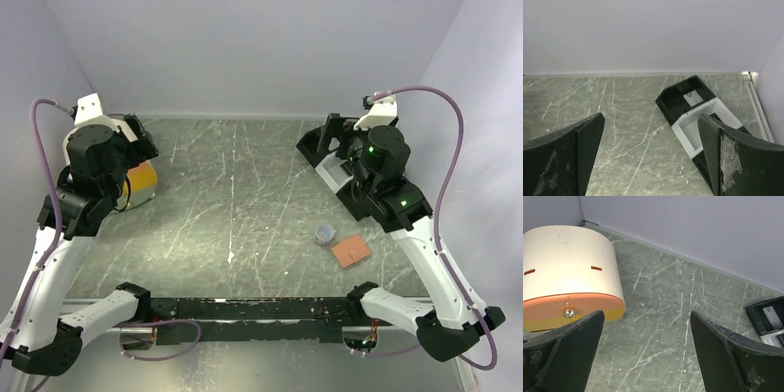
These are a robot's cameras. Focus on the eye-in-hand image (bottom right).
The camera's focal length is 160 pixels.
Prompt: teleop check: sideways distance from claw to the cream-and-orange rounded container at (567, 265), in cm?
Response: 16.0 centimetres left.

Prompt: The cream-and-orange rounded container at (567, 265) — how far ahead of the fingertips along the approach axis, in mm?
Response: 147 millimetres.

